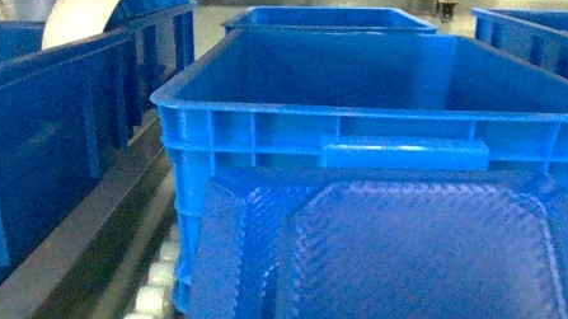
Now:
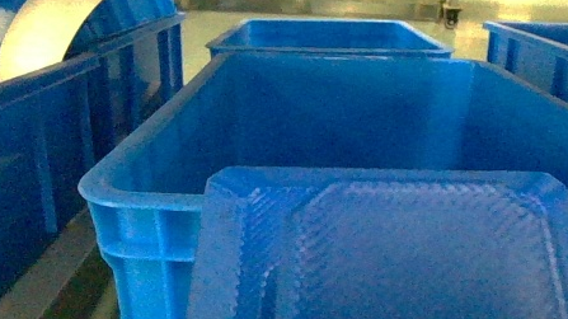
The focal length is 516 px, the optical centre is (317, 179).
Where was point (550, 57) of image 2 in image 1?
[528, 36]
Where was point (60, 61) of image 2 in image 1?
[101, 33]
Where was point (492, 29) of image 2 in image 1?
[479, 15]
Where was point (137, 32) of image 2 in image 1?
[159, 14]
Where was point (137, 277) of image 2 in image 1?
[192, 165]
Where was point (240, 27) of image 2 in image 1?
[248, 12]
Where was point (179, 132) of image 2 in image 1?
[210, 80]
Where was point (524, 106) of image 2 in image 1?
[495, 67]
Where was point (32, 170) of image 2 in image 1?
[81, 122]
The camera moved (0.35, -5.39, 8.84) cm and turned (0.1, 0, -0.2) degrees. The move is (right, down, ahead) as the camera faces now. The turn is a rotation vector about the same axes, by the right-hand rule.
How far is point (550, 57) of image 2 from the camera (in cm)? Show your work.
Same point in image 1: (528, 36)
Lens distortion: small
With the camera's turn undone = (528, 36) rotated by (-0.1, 0, 0.2) degrees = (528, 38)
Disparity in x = 528 - 550 = -22 px
Pixels from centre = 528 - 317 = 211 px
Depth = (focal length * move right - pixels from centre * move ahead) / disparity = (516 * 0.35 - 211 * 8.84) / (-22) = (180.6 - 1865.24) / (-22) = -1684.64 / (-22) = 76.6 cm
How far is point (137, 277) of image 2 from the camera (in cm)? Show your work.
Same point in image 1: (192, 165)
Lens distortion: small
With the camera's turn undone = (192, 165) rotated by (-0.1, 0, 0.2) degrees = (192, 165)
Disparity in y = 165 - 277 = -112 px
Pixels from centre = 165 - 179 = -14 px
Depth = (focal length * move down - pixels from centre * move ahead) / disparity = (516 * (-5.39) - (-14) * 8.84) / (-112) = (-2781.24 - (-123.76)) / (-112) = -2657.48 / (-112) = 23.7 cm
